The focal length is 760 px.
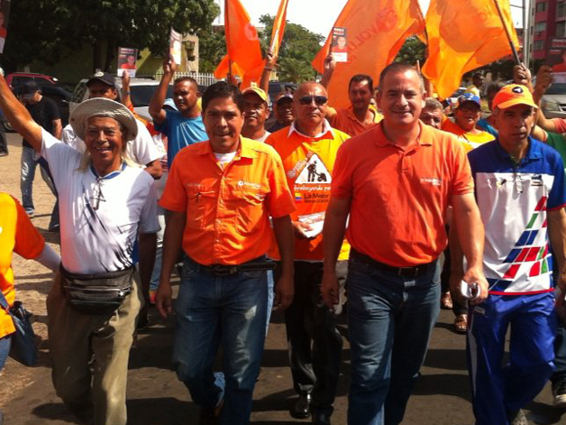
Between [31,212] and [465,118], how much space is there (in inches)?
271

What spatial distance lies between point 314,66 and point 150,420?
4228mm

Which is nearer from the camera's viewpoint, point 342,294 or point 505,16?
point 342,294

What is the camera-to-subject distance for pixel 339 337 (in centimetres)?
427

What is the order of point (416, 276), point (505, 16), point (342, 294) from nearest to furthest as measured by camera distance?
1. point (416, 276)
2. point (342, 294)
3. point (505, 16)

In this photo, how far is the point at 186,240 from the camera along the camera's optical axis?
12.4ft

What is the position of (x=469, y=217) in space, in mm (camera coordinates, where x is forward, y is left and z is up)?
(3594, -884, -22)

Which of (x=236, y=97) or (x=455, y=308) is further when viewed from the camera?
(x=455, y=308)

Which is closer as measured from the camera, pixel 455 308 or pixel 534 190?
pixel 534 190

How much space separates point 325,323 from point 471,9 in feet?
15.4

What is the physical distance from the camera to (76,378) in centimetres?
365

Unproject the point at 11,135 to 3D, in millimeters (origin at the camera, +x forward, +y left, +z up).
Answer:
(25254, 9082, 2560)

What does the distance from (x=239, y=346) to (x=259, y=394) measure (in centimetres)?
131

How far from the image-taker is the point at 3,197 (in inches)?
142

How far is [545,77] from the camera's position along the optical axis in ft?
18.2

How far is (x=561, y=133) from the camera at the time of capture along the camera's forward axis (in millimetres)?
5417

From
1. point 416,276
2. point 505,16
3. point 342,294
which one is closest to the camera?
point 416,276

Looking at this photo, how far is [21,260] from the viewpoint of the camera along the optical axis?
28.6 feet

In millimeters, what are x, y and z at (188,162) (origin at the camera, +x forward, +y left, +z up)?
(3804, 474, 249)

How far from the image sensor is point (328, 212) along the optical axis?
12.4 ft

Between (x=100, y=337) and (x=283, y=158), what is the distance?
1.55m

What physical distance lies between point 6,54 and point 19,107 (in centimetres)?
2927

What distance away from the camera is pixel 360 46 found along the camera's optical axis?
7770 mm
